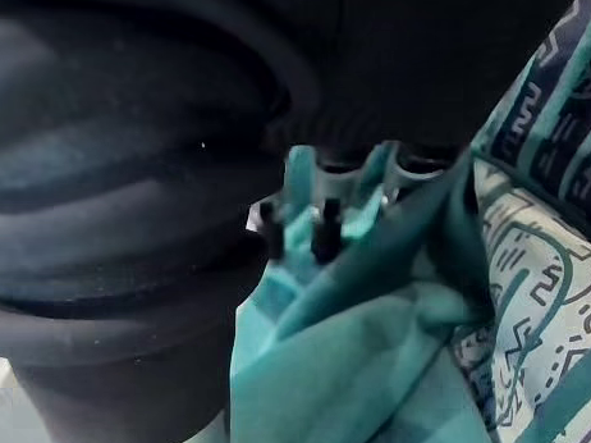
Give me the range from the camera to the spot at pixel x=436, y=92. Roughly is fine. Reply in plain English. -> From where the picture was taken, the spot at pixel x=436, y=92 is about 7 centimeters away.
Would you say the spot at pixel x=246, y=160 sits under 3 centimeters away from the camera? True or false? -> false
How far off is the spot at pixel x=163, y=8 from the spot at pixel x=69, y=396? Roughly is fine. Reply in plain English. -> Going straight from the spot at pixel x=69, y=396 to the spot at pixel x=163, y=8 covers 6 centimeters.
